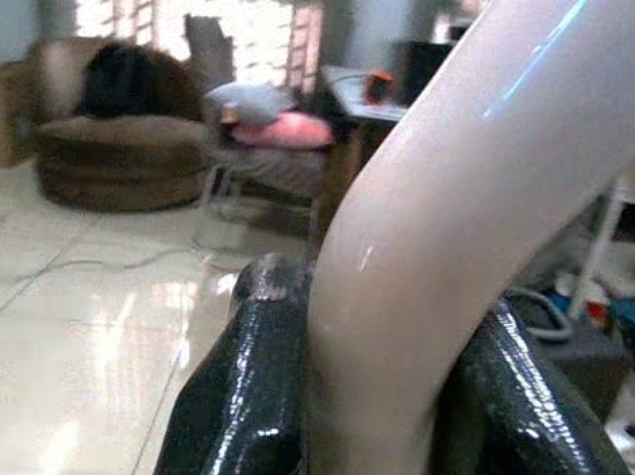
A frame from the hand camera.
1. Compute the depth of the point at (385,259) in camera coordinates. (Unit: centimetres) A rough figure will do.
approximately 6 cm
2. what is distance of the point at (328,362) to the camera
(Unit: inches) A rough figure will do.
approximately 3 in
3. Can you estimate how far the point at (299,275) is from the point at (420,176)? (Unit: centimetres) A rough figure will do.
approximately 3 cm
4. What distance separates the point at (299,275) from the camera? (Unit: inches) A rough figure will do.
approximately 3 in
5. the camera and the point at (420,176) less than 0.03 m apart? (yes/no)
no
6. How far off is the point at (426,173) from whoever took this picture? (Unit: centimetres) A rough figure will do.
approximately 6 cm
